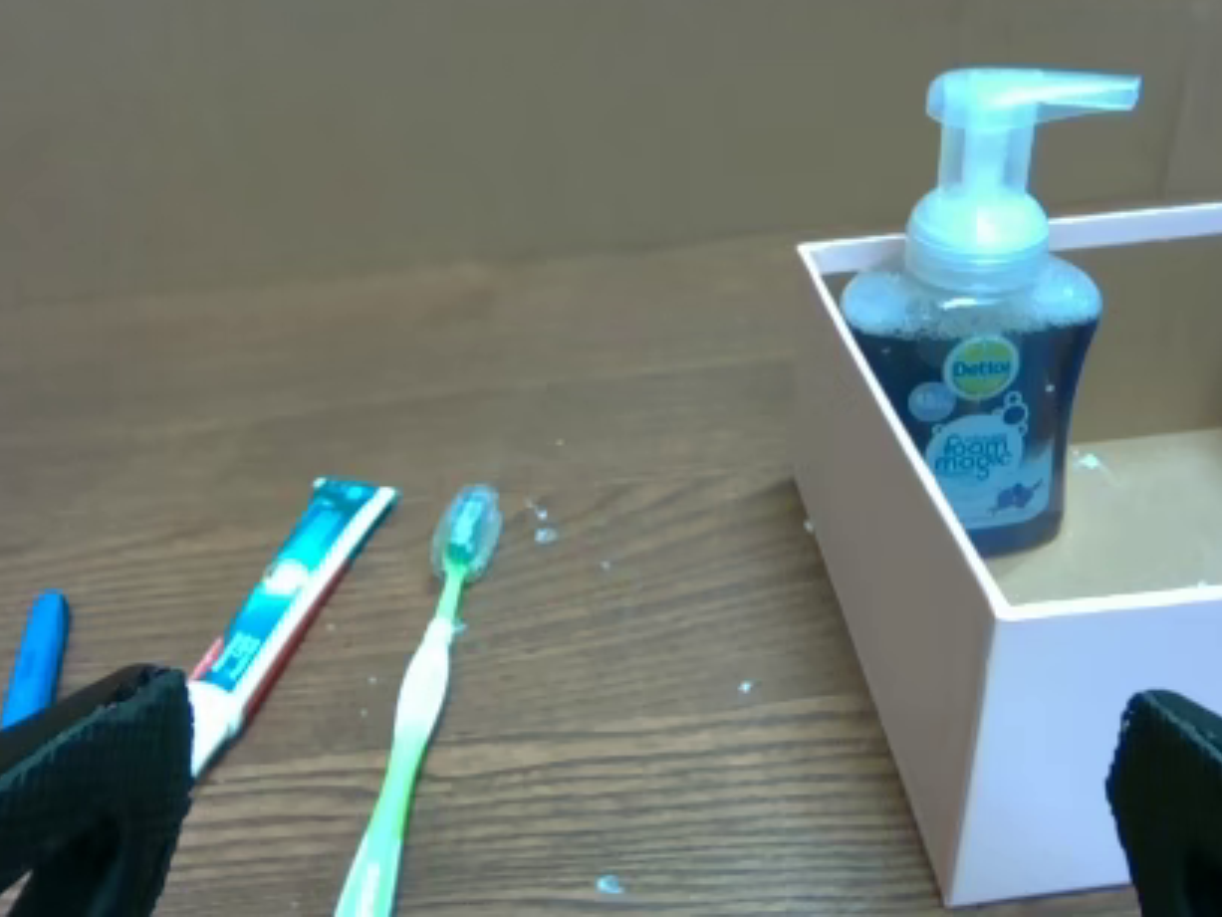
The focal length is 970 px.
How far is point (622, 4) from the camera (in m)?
0.544
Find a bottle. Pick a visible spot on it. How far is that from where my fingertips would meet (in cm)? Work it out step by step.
Where the fingertips would meet: pixel (637, 725), depth: about 9.5 cm
Bottle: pixel (978, 315), depth: about 30.1 cm
Forward = object depth - fingertip depth = 30.1 - 9.5 = 20.6 cm
Right of the fingertips: about 10.4 cm
Down from the fingertips: about -5.5 cm
Total distance = sqrt(forward^2 + right^2 + down^2) = sqrt(20.6^2 + 10.4^2 + (-5.5)^2) = 23.7 cm
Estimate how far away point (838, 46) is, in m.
0.565
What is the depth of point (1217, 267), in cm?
35.8
